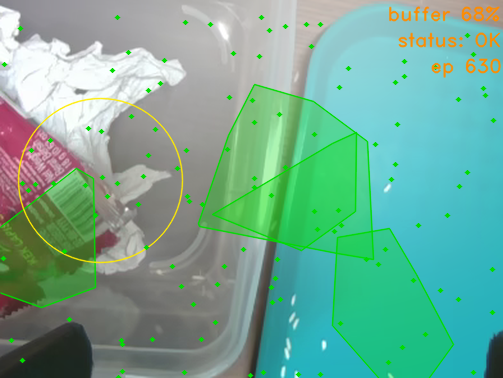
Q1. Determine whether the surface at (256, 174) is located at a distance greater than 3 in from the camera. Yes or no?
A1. yes

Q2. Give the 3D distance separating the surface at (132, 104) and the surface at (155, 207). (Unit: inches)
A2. 2.3

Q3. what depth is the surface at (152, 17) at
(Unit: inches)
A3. 9.4

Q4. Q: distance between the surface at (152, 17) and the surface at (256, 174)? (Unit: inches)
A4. 5.6

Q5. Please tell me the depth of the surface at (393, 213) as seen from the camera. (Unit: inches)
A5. 9.9

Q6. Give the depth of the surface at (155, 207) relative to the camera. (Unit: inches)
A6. 9.3

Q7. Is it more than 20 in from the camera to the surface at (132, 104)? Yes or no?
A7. no

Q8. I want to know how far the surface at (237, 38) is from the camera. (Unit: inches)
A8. 9.5

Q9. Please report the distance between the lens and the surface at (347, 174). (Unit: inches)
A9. 9.8

